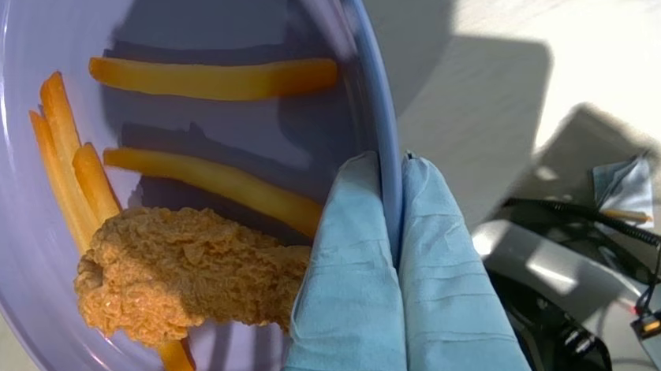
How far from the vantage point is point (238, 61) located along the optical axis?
170 millimetres

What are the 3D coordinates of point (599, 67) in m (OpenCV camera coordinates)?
(0.105, -0.046, 0.198)

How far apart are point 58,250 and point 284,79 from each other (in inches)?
4.76

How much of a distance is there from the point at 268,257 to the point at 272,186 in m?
0.025

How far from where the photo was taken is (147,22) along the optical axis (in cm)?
18.0

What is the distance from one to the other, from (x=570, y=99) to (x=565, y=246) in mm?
64

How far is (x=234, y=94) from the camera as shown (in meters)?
0.165

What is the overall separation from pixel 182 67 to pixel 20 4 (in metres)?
0.068

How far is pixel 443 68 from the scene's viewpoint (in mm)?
211

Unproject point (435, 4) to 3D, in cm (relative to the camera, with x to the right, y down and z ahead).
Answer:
(4.2, -7.3, 20.6)

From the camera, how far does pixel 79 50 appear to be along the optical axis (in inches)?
7.45

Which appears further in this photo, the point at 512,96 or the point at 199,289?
the point at 512,96

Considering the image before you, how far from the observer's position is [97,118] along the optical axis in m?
0.195

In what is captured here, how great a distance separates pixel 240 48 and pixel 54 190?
92 mm

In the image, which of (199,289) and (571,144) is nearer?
(199,289)

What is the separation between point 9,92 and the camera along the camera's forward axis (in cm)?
19.4

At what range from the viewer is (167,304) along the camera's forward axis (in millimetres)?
150

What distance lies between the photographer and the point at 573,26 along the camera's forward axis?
197 millimetres

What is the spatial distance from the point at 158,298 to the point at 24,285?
0.082m

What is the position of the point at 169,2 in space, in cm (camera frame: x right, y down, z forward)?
(-5.5, -6.2, 17.5)

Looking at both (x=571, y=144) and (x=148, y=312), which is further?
(x=571, y=144)
